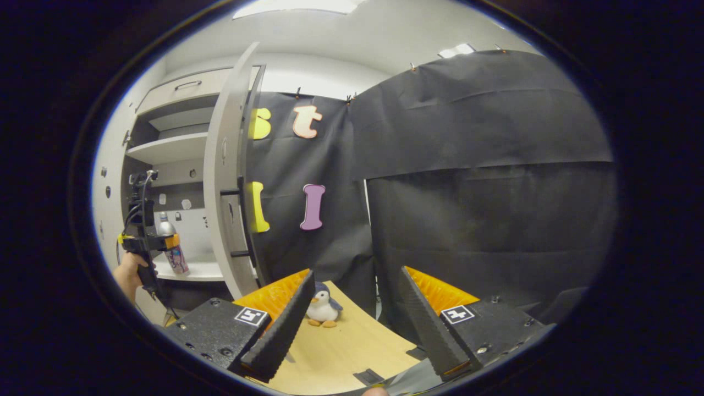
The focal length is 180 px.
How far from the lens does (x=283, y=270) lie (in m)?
0.91

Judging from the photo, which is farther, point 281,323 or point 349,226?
point 349,226

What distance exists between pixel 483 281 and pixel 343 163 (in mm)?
1064

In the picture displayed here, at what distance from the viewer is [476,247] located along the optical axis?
1.898ft

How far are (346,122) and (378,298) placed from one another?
153.3 cm

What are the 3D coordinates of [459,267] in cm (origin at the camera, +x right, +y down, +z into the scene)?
(48.0, 33.0, 63.3)

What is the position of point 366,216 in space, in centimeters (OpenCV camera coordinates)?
(8.8, 10.7, 112.0)

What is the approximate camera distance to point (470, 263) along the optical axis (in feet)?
1.95

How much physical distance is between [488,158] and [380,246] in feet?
2.60

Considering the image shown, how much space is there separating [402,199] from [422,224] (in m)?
0.17

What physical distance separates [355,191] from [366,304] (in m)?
1.02

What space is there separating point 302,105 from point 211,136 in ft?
3.30

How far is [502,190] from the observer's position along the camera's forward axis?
0.47 metres

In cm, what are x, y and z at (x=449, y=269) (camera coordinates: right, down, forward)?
(44.9, 35.7, 67.3)

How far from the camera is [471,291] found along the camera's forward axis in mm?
574

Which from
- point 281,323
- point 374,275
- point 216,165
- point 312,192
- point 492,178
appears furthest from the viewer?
point 374,275

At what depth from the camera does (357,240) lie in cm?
111.1

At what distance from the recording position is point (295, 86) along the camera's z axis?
917 mm

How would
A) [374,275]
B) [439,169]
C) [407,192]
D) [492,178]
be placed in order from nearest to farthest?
[492,178] < [439,169] < [407,192] < [374,275]

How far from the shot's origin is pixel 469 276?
1.945ft

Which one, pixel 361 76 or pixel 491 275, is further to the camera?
pixel 361 76

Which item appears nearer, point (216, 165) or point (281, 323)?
point (281, 323)

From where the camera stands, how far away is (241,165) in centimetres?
35.5
